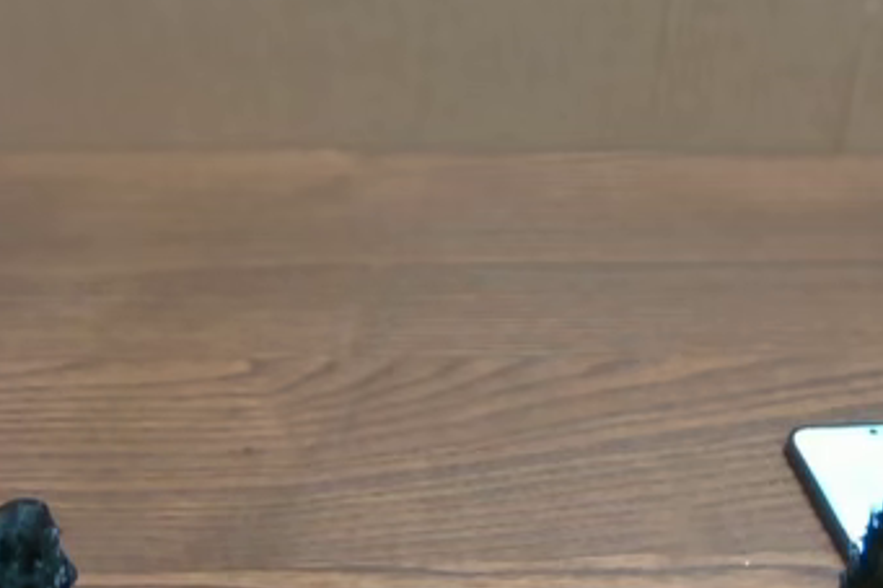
Does reaching the phone seen at (855, 457) mean moving the hand left or right? Answer in a sentence.
=> In this image, the phone seen at (855, 457) sits on the gripper's right.
Is the phone seen at (855, 457) beyond where the jaws end up after a 0.4 meters advance along their pointing direction? Reply YES or NO.
=> NO.
